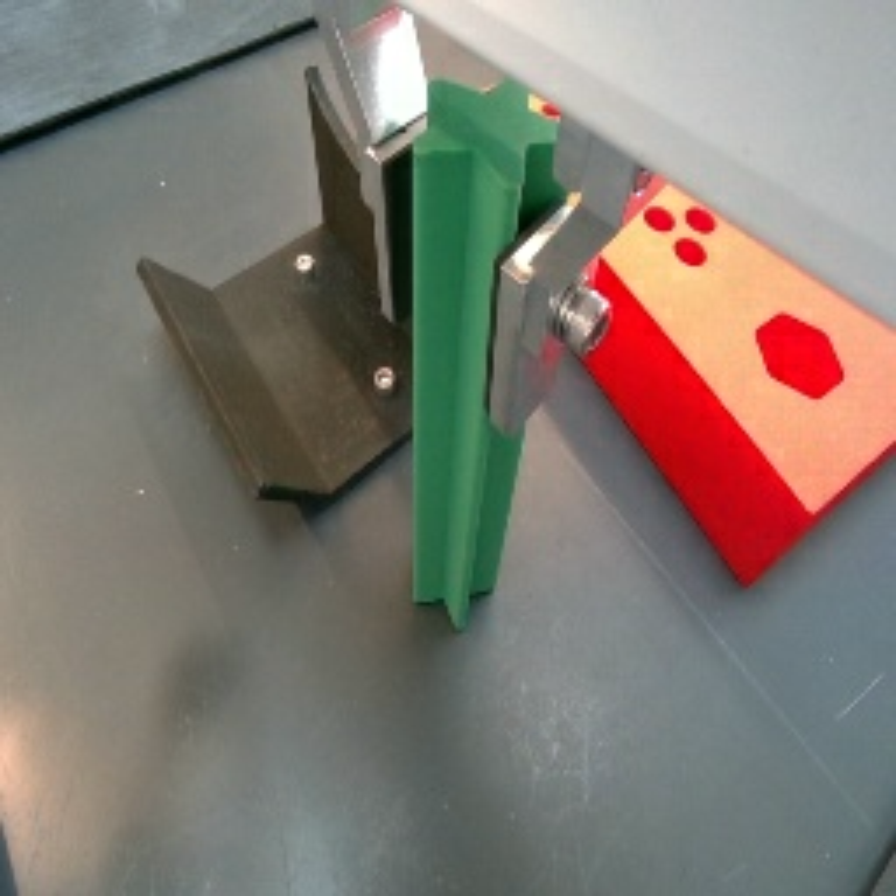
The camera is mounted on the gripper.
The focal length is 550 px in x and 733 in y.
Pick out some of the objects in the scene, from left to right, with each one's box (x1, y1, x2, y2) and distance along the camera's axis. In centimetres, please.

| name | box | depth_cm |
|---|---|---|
| black metal bracket | [136, 70, 413, 500] | 27.2 |
| red wooden box | [588, 186, 896, 584] | 21.4 |

